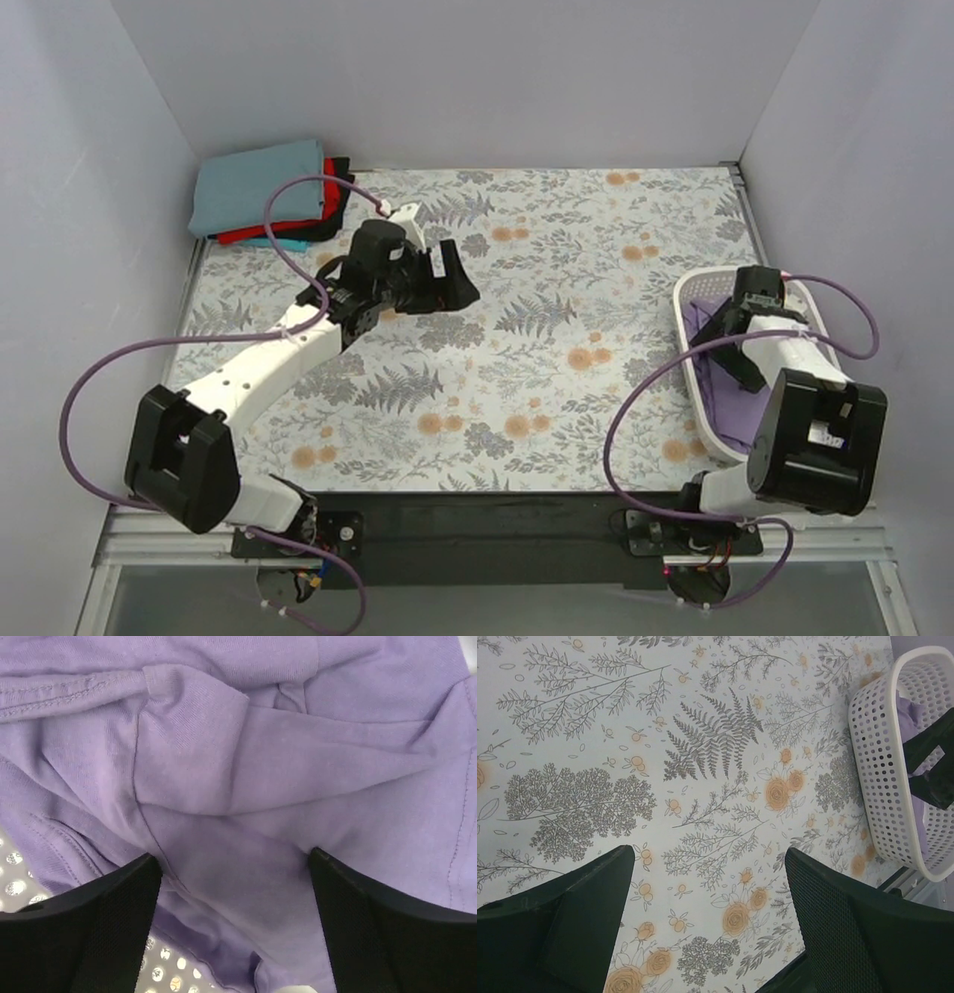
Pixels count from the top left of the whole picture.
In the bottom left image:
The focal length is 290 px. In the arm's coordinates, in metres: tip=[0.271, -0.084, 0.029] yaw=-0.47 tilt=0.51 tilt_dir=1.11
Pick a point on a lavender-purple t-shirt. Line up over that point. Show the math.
Lavender-purple t-shirt: pixel (298, 762)
Where the gripper would land: (235, 855)
Error right in the picture ≈ 0.029 m
Error up in the picture ≈ 0.047 m
Picture right, in the arm's axes = (cos(yaw), sin(yaw)) = (cos(-0.47), sin(-0.47)) = (0.892, -0.453)
Picture up, in the arm's axes = (-sin(yaw), cos(yaw)) = (0.453, 0.892)
Move = error right * picture right + error up * picture up = 0.029 * (0.892, -0.453) + 0.047 * (0.453, 0.892) = (0.047, 0.029) m
New position = tip + move = (0.271, -0.084) + (0.047, 0.029) = (0.318, -0.055) m
Length of the move = sqrt(0.047^2 + 0.029^2) = 0.055 m
Lined up already (within 0.02 m)? 0.055 >= 0.02, so no
